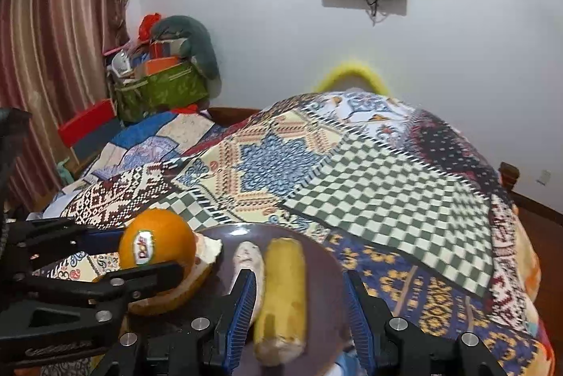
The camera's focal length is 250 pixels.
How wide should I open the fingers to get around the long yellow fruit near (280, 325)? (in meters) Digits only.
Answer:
0.031
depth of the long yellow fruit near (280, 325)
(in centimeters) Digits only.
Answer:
15.4
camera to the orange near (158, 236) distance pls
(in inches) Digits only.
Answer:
5.3
